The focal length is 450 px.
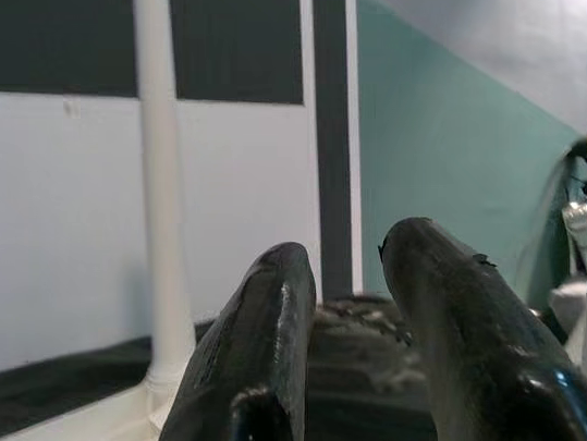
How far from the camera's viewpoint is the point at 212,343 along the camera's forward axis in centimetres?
6.7

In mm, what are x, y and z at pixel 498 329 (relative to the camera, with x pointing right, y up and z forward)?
(28, -15, 61)

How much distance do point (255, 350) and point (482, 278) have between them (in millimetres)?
37

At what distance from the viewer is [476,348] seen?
0.201ft

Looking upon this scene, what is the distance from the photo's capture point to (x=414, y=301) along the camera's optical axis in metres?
0.08

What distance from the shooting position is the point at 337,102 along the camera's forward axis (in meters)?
0.81

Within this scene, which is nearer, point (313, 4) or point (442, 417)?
point (442, 417)

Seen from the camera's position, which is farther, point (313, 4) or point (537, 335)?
point (313, 4)

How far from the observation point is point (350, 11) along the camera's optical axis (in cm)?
79.7

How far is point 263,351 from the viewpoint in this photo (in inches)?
2.50

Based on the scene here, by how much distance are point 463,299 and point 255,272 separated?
37mm

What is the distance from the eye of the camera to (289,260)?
0.292ft

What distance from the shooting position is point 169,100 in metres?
0.42

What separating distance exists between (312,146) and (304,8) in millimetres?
236

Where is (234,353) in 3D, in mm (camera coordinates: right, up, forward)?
(-8, -19, 63)

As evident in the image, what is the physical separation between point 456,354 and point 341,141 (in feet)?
2.56

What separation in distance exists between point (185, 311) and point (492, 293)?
0.41m

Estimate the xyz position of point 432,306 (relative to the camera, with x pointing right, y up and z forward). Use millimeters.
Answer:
(24, -14, 74)

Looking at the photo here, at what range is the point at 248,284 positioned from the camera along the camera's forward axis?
7.8 centimetres
